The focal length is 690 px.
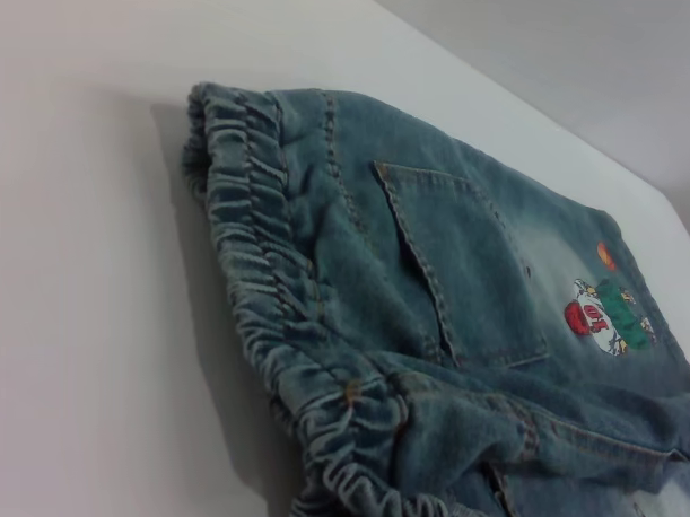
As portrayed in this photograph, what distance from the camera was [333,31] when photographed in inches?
18.29

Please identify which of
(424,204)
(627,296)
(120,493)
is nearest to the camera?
(120,493)

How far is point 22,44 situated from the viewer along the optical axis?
10.67 inches

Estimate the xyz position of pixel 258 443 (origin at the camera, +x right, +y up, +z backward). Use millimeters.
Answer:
(-33, -70, -260)

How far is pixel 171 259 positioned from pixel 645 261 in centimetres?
60.1

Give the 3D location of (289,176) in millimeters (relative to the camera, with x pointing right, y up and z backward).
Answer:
(-26, 38, -322)

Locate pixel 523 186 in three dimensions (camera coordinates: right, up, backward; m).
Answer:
(0.134, 0.054, -0.521)

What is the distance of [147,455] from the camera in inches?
8.93

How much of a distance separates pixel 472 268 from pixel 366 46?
0.183m

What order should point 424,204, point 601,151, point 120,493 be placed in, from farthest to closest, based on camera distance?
1. point 601,151
2. point 424,204
3. point 120,493

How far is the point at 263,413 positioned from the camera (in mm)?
269

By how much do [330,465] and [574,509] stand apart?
0.564 feet

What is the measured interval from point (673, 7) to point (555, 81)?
0.116 metres

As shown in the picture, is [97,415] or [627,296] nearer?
[97,415]

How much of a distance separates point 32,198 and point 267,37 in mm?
201

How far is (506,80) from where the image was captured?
0.656 m

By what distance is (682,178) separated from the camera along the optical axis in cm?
93.9

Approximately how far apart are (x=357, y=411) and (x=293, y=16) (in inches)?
10.91

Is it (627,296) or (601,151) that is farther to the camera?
(601,151)

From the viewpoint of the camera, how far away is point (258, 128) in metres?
0.310

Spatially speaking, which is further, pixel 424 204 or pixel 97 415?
pixel 424 204

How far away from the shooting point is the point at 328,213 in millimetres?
330

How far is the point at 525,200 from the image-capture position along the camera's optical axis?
516mm
